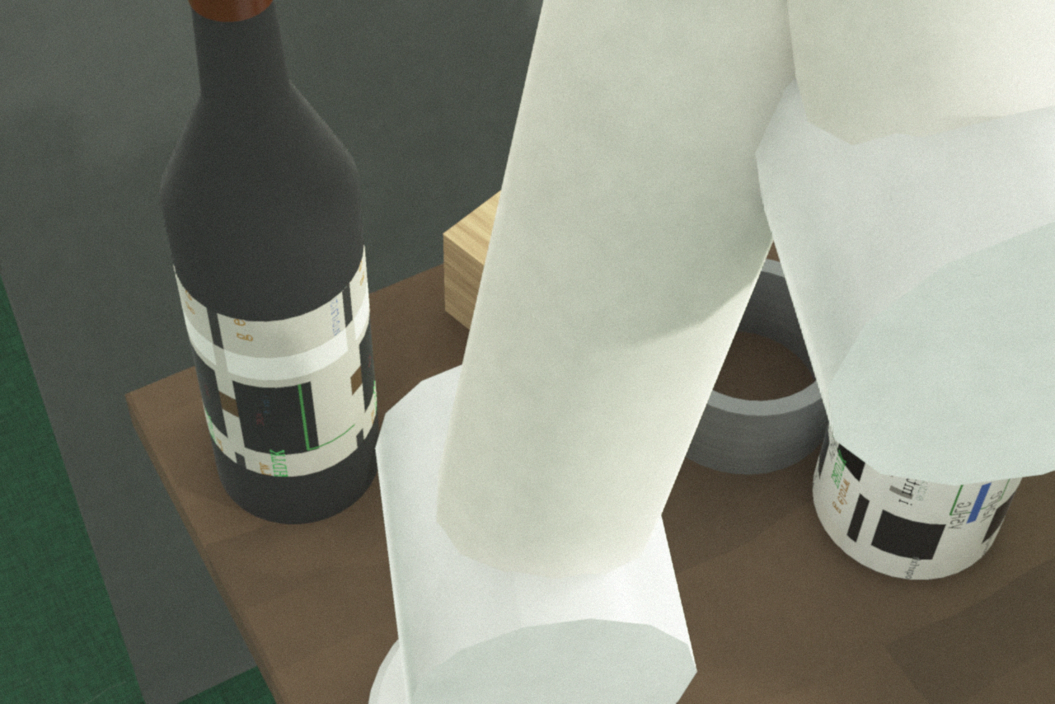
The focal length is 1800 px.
Give me the range from the camera to pixel <883, 98>.
A. 0.367 meters
B. 0.151 meters
C. 0.236 meters
D. 0.573 meters
Answer: A
From the camera, how far is pixel <458, 426>?
A. 0.128 meters
B. 0.062 meters
C. 0.265 meters
D. 0.546 meters
Answer: D
Can you see whether pixel <81, 687> or pixel <625, 428> is farther from the camera?
A. pixel <625, 428>
B. pixel <81, 687>
Answer: B
Is pixel <795, 319> at a shallower depth than pixel <665, 576>?
A. Yes
B. No
Answer: B
